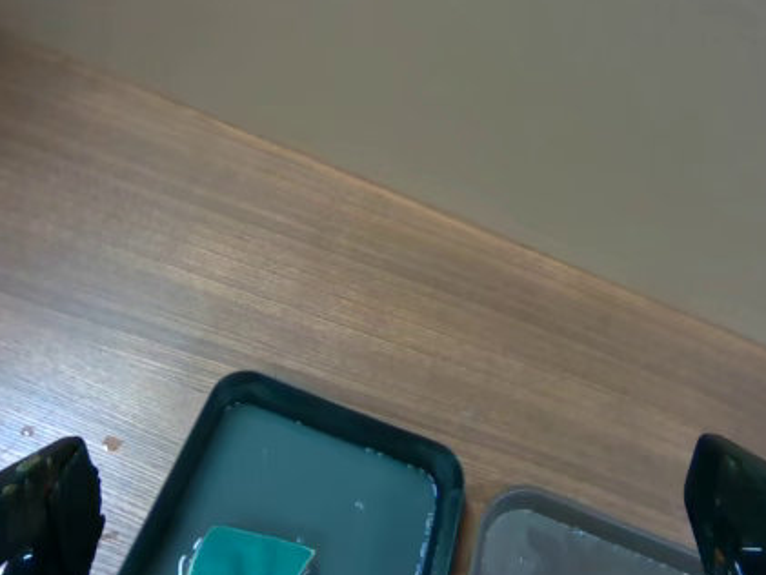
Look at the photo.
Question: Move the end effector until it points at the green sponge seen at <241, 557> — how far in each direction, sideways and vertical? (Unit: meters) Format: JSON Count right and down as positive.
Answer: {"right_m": -0.091, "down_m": 0.244}

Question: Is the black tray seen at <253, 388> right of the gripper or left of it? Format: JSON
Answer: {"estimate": "left"}

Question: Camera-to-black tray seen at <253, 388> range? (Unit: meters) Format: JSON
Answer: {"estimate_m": 0.434}

